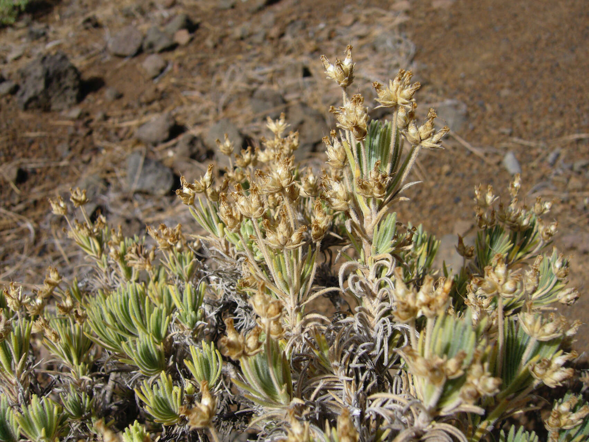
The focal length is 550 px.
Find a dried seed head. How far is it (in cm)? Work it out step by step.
Position in the image: (404, 299)
Endpoints: (398, 267), (408, 321)
Size in the image = sqrt((408 - 398)**2 + (321 - 267)**2) = 55 px
Physical size ~ 1.5 cm
Depth = focal length * physical size / size in the image = 550 * 1.5 / 55 = 15.0 cm
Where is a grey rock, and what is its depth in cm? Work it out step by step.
Position in the image: (49, 84)
Endpoints: (16, 96), (79, 73)
Size in the image = sqrt((79 - 16)**2 + (96 - 73)**2) = 67 px
Physical size ~ 8.8 cm
Depth = focal length * physical size / size in the image = 550 * 8.8 / 67 = 72.2 cm
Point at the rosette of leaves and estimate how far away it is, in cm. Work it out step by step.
Position in the image: (267, 377)
Endpoints: (266, 338), (271, 408)
Size in the image = sqrt((271 - 266)**2 + (408 - 338)**2) = 70 px
Physical size ~ 2.1 cm
Depth = focal length * physical size / size in the image = 550 * 2.1 / 70 = 16.5 cm
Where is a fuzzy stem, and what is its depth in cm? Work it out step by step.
Position in the image: (500, 333)
Endpoints: (500, 294), (500, 377)
Size in the image = 377 - 294 = 83 px
Physical size ~ 2.4 cm
Depth = focal length * physical size / size in the image = 550 * 2.4 / 83 = 15.9 cm
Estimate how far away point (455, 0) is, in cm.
83.1
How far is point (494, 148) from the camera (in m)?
0.61
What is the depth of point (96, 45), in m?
0.87
